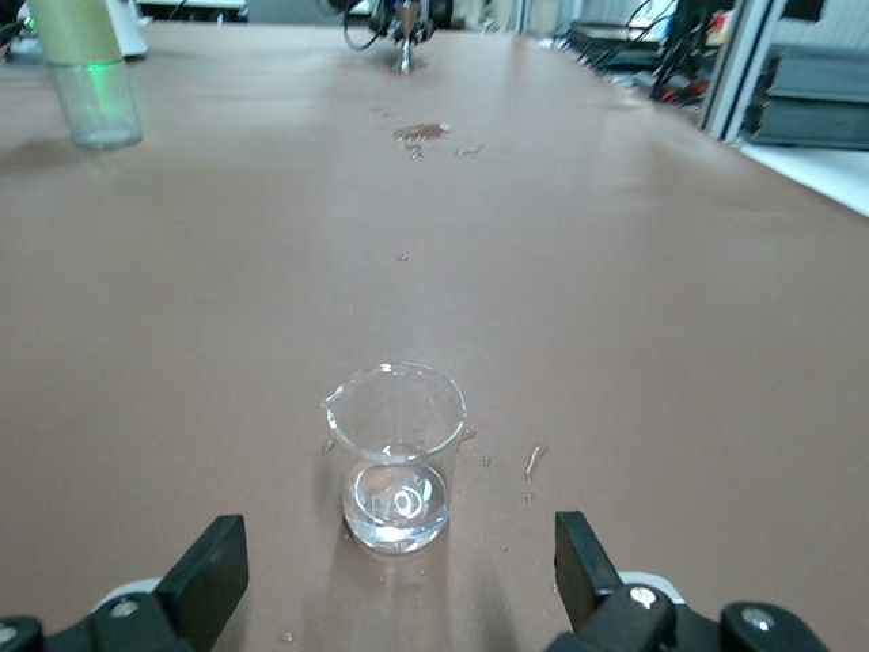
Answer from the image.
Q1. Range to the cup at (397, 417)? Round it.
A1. about 27 cm

